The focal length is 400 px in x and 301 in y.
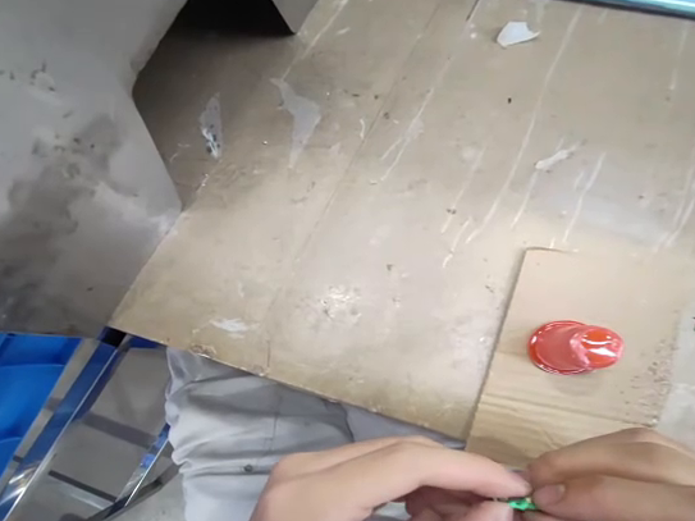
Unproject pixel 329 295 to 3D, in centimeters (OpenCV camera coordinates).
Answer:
(-1.1, 2.8, 23.3)

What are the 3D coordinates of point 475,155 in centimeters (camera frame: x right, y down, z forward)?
(7.4, -7.7, 26.1)

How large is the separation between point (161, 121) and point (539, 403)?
0.319 meters

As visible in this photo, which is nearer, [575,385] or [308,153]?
[575,385]

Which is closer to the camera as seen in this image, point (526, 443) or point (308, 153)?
point (526, 443)

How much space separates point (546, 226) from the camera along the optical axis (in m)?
0.242

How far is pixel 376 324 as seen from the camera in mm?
226

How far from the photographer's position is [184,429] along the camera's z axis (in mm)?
364

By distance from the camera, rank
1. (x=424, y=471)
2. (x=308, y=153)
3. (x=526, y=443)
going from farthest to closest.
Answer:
(x=308, y=153) → (x=526, y=443) → (x=424, y=471)

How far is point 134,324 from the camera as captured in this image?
23.5 cm

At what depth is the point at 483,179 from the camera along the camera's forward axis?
0.255 m

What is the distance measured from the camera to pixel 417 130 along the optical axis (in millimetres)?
269

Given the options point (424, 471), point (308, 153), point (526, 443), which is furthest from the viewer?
point (308, 153)

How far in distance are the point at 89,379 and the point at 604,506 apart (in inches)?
20.92

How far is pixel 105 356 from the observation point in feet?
1.486

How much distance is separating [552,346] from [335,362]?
0.371 feet

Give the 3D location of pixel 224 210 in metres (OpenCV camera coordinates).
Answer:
(-0.076, -0.038, 0.259)

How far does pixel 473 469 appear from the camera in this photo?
114 millimetres

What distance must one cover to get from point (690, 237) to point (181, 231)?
291 mm

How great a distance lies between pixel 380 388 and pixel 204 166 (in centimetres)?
20.9

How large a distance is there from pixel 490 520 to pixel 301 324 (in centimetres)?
15.4

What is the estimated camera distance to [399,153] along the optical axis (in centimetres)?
26.4
